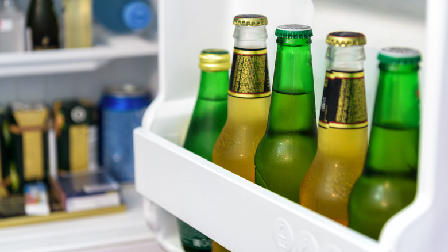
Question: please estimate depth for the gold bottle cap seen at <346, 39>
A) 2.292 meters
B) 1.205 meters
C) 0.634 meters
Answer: C)

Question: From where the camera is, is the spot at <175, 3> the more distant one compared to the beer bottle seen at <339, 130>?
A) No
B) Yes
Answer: B)

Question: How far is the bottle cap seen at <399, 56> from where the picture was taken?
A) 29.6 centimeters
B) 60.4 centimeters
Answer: B)

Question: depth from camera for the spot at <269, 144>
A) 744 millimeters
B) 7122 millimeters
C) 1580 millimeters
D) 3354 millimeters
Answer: A)

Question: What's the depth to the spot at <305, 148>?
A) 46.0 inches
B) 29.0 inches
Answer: B)

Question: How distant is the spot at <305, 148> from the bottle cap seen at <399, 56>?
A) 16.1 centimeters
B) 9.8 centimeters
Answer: A)

